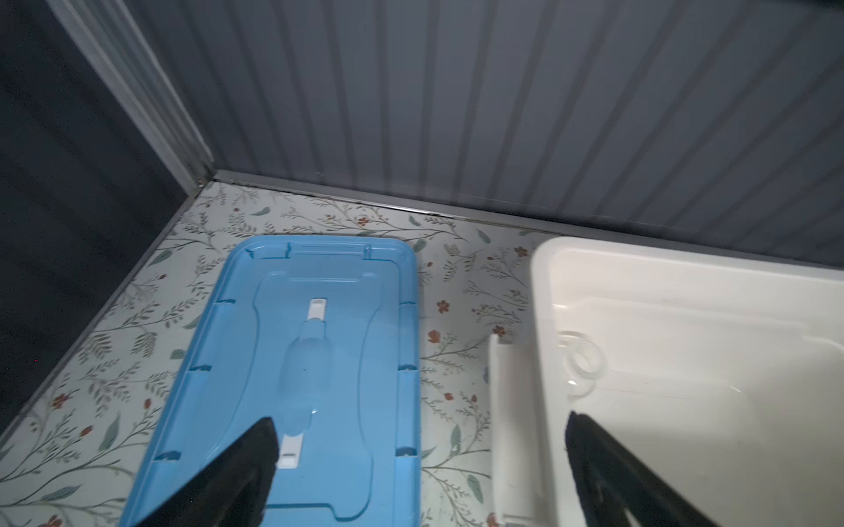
Input: Holding the blue lid in place, does the gripper have to shift left to align with it horizontally? Format: JSON
Output: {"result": true}
Input: Imagine someone sliding the white bin at <716, 394> over to the blue lid. Right or left, in the image? Format: JSON
Output: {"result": "left"}
Input: Looking at this image, if the gripper moves 39 cm forward, will the fingertips travel beyond the blue lid? Format: JSON
Output: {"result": true}
